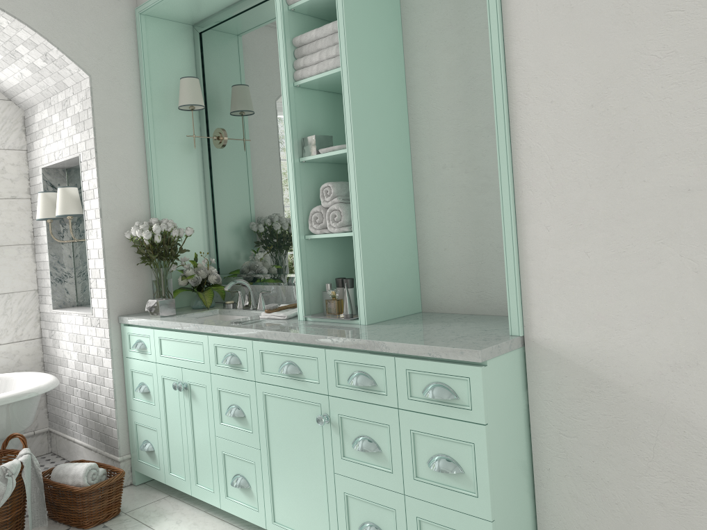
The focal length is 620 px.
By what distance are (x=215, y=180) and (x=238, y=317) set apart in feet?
3.59

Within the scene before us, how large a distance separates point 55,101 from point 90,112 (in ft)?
1.91

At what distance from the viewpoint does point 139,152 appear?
14.0 feet

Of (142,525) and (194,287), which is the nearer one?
(142,525)

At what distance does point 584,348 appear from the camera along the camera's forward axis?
2.27m

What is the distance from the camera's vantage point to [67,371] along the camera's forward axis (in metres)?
4.64

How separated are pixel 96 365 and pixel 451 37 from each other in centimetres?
317

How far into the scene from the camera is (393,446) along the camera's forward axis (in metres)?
2.55

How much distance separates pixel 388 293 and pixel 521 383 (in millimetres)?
887

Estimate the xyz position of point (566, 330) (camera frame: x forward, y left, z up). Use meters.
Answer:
(2.31, -0.79, -0.24)

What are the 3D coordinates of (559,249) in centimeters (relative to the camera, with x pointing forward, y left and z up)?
(230, -77, 6)

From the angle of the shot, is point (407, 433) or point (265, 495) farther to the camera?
point (265, 495)

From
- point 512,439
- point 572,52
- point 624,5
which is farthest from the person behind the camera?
point 512,439

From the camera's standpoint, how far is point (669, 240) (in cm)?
203

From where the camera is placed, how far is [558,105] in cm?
224

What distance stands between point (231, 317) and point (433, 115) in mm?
1908

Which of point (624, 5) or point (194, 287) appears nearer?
point (624, 5)

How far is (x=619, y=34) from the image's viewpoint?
2.07m

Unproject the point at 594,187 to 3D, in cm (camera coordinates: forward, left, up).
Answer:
(218, -86, 28)

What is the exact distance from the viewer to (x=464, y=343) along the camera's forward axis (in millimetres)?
2362

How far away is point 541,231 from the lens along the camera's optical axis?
2.34m

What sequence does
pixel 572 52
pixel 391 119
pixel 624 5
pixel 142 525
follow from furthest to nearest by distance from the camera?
pixel 142 525, pixel 391 119, pixel 572 52, pixel 624 5

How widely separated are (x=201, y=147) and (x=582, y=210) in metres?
3.13
